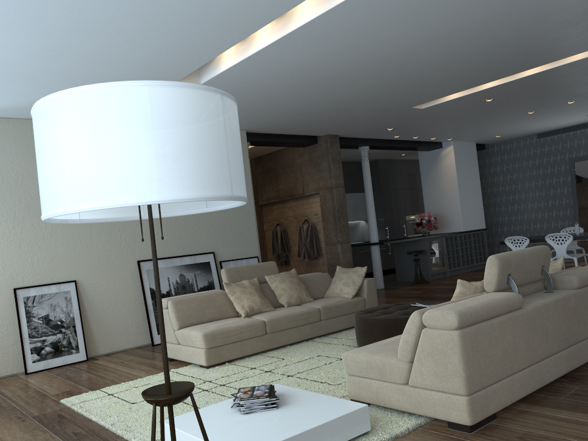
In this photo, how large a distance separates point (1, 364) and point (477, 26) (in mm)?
6202

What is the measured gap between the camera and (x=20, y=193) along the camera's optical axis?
6425mm

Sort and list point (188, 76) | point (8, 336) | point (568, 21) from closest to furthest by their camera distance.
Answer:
point (568, 21) → point (188, 76) → point (8, 336)

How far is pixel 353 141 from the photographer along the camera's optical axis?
1051 cm

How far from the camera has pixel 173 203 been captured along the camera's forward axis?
227 cm

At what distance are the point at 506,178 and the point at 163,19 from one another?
1091 centimetres

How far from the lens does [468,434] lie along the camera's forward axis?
3029 mm

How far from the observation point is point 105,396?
185 inches

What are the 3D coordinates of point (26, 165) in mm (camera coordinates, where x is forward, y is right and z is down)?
(6492, -3207, -654)

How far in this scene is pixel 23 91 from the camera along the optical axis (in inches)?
217

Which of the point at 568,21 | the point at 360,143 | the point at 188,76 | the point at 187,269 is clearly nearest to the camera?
the point at 568,21

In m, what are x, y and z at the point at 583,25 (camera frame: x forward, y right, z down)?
(5.32, 2.87, -1.94)

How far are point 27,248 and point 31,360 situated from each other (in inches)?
51.0

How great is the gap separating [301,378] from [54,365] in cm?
337

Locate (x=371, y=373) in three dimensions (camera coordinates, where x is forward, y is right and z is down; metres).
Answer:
(3.58, 0.51, 1.02)

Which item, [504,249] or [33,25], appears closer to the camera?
[33,25]

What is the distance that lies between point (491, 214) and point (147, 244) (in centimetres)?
932

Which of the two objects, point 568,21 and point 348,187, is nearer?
point 568,21

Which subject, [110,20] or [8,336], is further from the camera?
[8,336]

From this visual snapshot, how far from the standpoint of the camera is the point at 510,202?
1309cm

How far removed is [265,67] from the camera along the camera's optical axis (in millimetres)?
5585

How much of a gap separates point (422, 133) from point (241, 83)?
18.3 feet

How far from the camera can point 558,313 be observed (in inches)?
148
